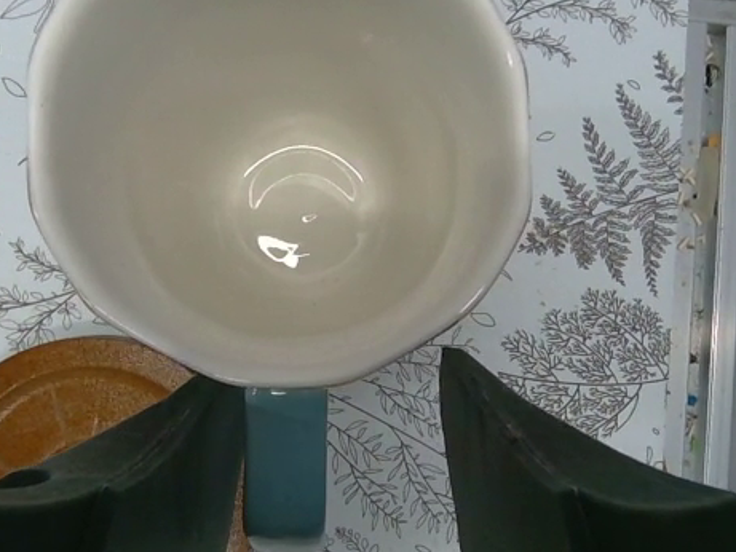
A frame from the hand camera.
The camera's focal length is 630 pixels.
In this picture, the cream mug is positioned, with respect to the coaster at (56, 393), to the right.
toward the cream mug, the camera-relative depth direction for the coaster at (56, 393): closer
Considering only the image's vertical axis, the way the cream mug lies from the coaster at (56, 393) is up.
